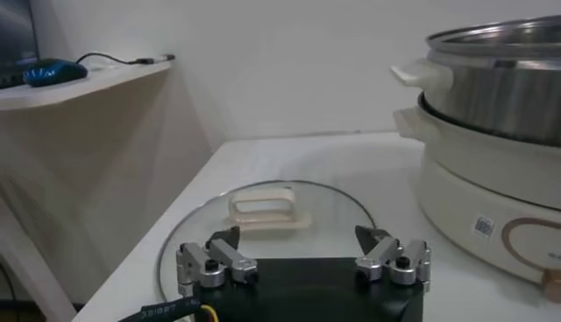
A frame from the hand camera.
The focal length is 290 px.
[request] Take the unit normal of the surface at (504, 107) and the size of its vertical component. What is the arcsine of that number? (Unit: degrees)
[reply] 1°
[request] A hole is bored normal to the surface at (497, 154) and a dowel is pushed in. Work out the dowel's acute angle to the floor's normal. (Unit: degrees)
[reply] 78°
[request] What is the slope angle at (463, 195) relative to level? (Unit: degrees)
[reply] 85°
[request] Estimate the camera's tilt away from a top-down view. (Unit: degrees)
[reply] 65°
